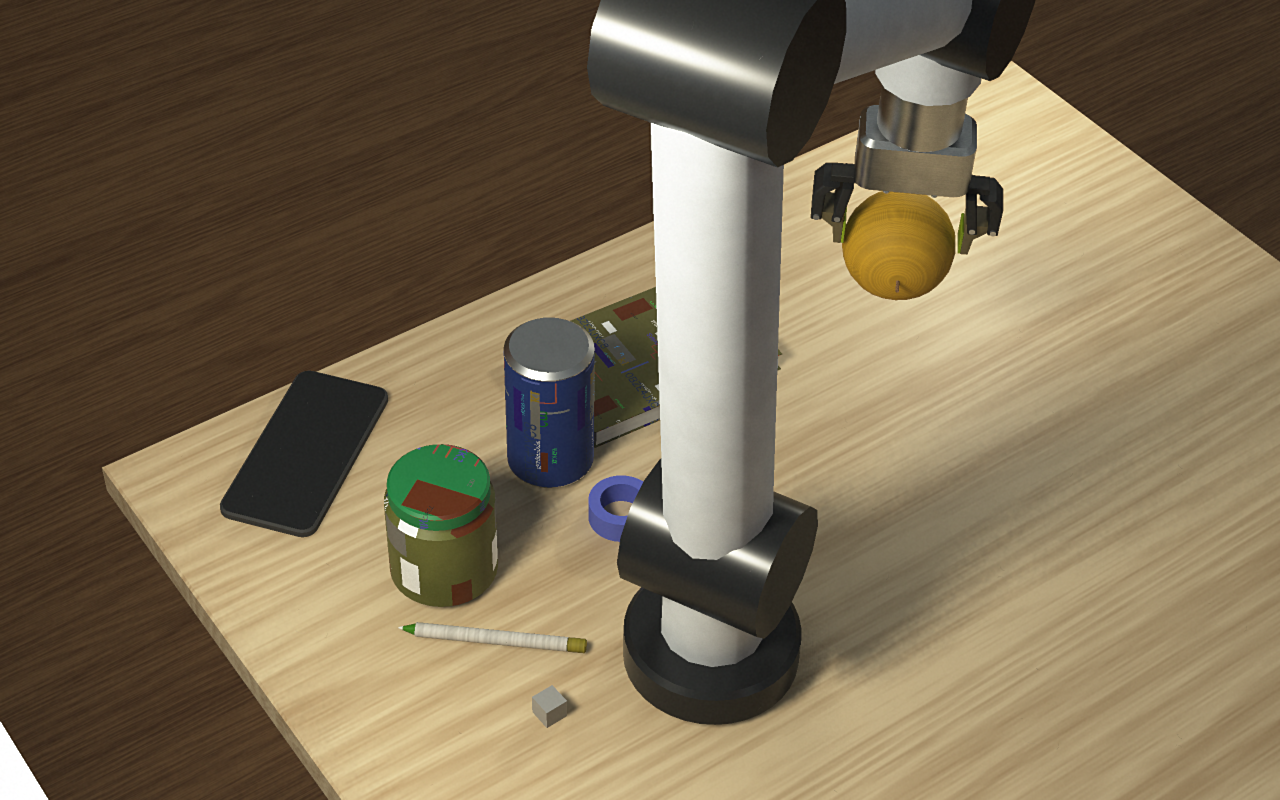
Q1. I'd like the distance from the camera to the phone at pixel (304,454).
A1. Around 5.5 feet.

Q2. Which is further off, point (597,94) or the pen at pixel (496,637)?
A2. The pen at pixel (496,637).

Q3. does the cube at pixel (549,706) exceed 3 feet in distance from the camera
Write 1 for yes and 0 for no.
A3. 1

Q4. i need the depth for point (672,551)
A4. Around 4.7 feet.

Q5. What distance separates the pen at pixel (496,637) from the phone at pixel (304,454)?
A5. Around 0.8 feet.

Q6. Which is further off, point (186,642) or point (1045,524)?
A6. Point (186,642).

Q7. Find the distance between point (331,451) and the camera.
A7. Around 5.5 feet.

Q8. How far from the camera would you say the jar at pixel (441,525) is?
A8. Around 5.0 feet.

